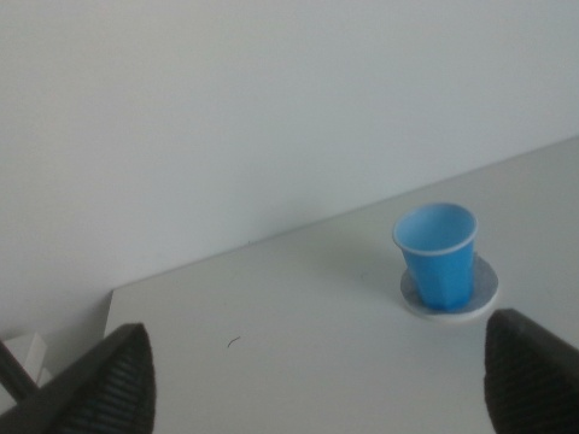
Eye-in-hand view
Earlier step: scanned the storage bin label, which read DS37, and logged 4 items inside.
What's the distance from my viewpoint to the spot at (484, 289)?
~49.5 cm

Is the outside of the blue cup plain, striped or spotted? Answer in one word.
Plain

Point (104, 355) vs point (375, 289): is the first one farther from the camera?
no

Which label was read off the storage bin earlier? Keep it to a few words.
Label DS37

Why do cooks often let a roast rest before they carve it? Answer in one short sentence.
Resting helps the meat keep its juices when it is cut.

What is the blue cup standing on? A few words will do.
On a round grey disk

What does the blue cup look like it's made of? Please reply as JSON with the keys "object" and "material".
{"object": "blue cup", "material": "plastic"}

